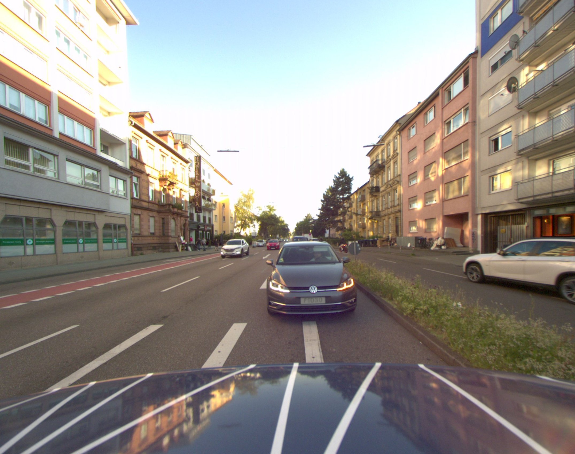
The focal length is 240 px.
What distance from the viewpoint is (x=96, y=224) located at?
64.5 ft

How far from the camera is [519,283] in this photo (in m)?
6.33

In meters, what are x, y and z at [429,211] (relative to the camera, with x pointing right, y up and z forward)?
(15.05, 1.62, 25.31)

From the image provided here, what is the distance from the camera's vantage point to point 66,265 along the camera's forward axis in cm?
1682

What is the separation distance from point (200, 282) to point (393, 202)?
30925mm

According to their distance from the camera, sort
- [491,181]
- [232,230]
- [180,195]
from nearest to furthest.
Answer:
1. [491,181]
2. [180,195]
3. [232,230]

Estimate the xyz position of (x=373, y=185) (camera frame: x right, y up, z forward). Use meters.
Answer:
(15.74, 7.51, 44.25)

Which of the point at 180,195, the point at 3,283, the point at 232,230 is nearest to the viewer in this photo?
the point at 3,283

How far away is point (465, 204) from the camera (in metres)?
19.4

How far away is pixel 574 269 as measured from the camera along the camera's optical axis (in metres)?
5.15

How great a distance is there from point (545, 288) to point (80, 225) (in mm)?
25707

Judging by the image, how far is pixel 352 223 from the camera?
196 ft

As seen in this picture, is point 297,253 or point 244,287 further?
point 244,287

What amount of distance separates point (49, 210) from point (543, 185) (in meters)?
28.9

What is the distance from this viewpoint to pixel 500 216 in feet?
55.2

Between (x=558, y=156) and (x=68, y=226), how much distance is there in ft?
102

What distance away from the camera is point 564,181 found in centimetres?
1151

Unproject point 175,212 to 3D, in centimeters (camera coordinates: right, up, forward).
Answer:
(-1325, 166, 2950)

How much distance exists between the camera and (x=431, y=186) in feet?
82.2

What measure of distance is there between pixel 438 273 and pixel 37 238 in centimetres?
2323

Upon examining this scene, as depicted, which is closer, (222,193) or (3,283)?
(3,283)

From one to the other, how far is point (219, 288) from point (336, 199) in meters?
40.9

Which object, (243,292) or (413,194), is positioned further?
(413,194)
